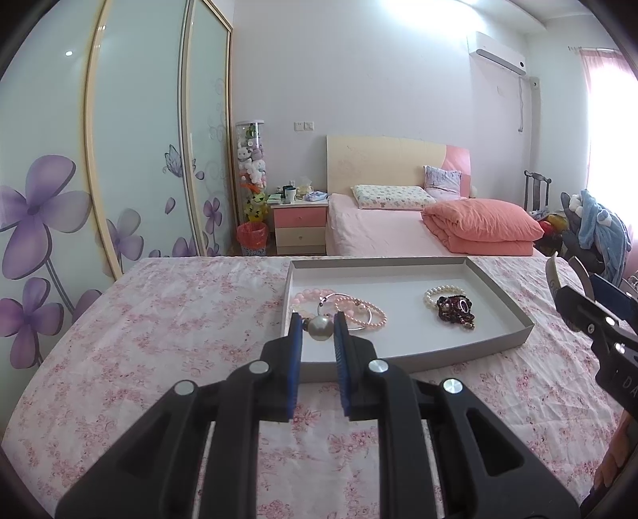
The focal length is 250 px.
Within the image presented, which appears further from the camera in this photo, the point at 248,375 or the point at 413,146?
the point at 413,146

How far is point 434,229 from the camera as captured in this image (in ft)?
4.643

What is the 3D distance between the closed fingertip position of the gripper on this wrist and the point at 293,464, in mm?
134

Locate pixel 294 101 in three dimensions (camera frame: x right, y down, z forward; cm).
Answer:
(-20.9, -143.5, 186.9)

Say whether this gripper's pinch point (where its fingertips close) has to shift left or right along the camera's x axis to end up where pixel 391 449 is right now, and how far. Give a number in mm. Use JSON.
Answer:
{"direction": "right", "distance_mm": 17}

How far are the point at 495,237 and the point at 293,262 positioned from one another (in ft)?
3.980

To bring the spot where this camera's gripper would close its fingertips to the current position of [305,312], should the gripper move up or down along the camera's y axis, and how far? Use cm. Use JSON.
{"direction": "down", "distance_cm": 3.3}

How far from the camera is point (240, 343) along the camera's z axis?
27.6 centimetres

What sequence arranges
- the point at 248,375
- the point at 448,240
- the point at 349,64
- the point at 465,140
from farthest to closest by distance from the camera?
the point at 465,140 → the point at 349,64 → the point at 448,240 → the point at 248,375

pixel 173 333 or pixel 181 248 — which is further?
pixel 181 248

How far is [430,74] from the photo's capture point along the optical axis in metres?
1.709

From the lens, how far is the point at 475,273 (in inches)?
14.64

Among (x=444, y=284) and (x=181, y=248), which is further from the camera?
(x=181, y=248)

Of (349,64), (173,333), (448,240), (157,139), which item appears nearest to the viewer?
(173,333)

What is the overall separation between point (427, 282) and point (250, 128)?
2003 mm

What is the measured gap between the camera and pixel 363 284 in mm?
385

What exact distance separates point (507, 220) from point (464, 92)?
1739 mm

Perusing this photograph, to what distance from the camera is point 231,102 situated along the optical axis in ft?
5.995

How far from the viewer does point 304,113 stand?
6.328ft

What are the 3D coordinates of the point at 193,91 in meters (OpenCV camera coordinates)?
(-0.823, -1.116, 1.179)

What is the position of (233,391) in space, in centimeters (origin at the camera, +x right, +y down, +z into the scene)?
(-2.5, 3.8, 6.1)

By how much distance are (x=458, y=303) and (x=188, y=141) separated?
156.1cm

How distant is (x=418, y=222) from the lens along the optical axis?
1572mm

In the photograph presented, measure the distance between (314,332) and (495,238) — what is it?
4.454ft

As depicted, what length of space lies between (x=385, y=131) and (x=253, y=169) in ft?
4.102

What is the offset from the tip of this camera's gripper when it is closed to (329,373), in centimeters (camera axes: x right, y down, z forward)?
(1.1, 7.4, 8.9)

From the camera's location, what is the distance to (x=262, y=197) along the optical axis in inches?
81.19
